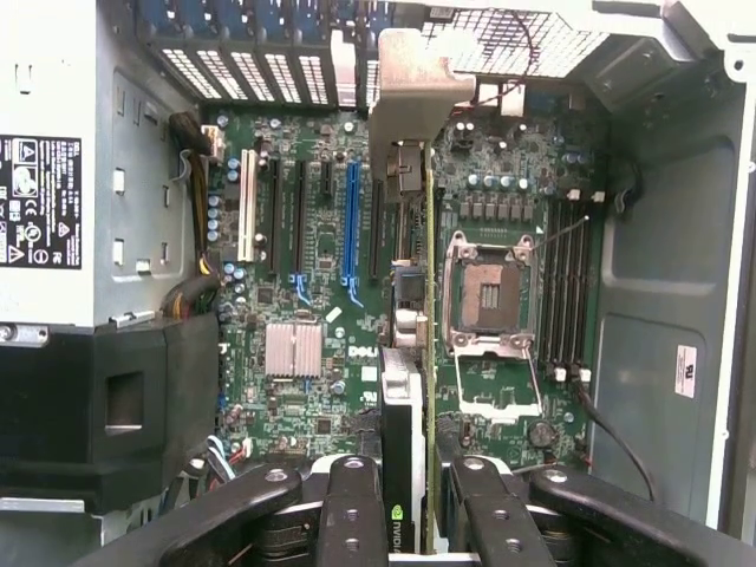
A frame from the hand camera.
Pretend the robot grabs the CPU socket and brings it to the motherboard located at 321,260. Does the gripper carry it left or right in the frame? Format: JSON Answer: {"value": "left"}
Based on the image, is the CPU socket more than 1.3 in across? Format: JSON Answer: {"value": true}
